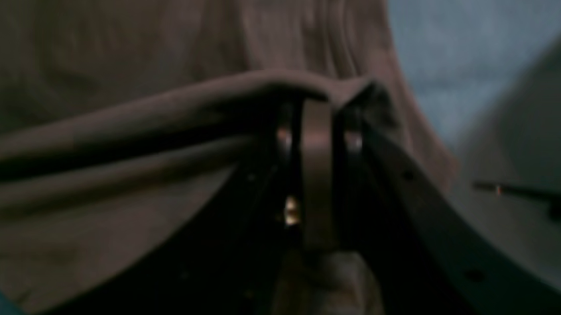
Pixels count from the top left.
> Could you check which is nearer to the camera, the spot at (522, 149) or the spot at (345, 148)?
The spot at (345, 148).
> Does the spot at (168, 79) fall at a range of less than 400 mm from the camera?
Yes.
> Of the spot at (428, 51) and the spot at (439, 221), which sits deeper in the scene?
The spot at (428, 51).
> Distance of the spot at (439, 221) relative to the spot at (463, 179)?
Approximately 99 mm.
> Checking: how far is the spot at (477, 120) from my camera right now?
Approximately 149 mm.
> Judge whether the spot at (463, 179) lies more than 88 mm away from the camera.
Yes.
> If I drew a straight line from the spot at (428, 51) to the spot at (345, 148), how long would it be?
Approximately 91 mm.
